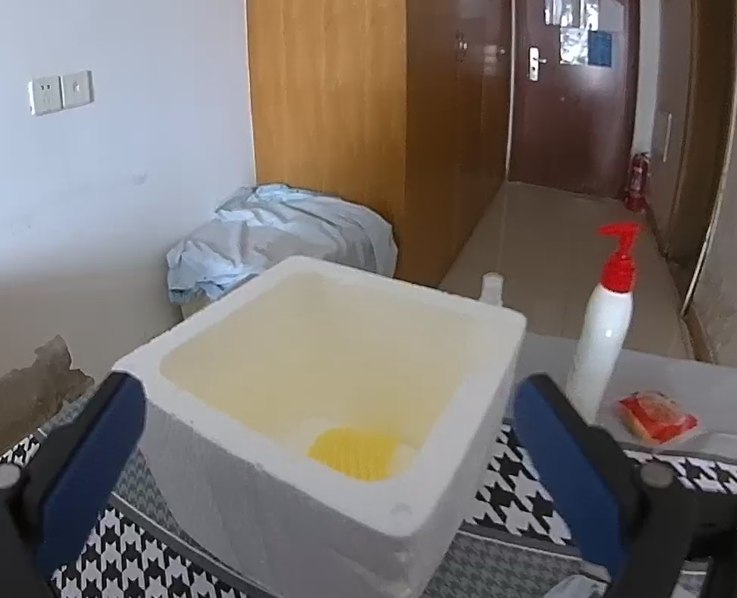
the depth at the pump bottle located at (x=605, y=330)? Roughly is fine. Estimated at 0.33 meters.
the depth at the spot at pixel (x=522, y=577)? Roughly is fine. Estimated at 0.28 meters.
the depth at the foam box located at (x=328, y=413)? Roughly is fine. Estimated at 0.38 meters.
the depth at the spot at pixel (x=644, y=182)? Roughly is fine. Estimated at 3.08 meters.
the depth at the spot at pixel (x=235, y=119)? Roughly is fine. Estimated at 1.49 meters.
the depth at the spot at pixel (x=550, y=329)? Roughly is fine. Estimated at 1.89 meters.
